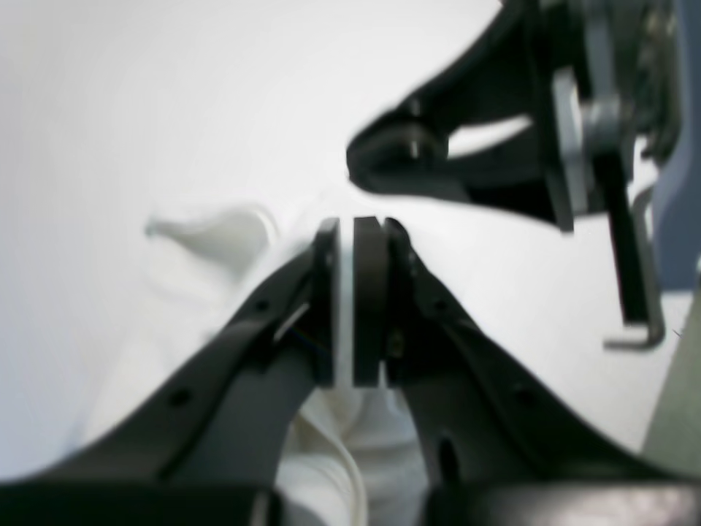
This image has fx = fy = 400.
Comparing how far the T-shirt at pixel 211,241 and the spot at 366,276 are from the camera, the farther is the T-shirt at pixel 211,241.
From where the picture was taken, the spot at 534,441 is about 5.3 centimeters away.
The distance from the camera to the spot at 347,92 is 35.6 centimeters.
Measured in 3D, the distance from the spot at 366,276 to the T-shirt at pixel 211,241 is 20.3 centimeters.
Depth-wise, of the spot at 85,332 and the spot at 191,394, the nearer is the spot at 191,394.
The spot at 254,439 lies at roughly 7.2 centimeters from the camera.
